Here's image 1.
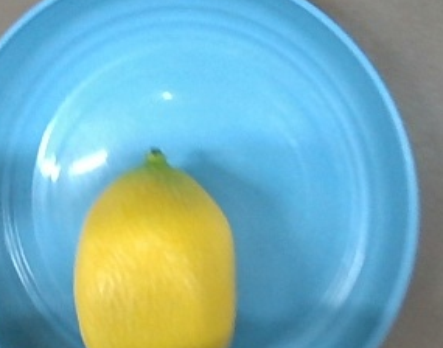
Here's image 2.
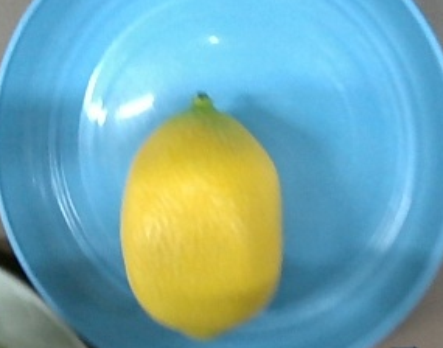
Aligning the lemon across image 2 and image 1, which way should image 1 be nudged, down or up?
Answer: up
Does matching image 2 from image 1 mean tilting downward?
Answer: yes
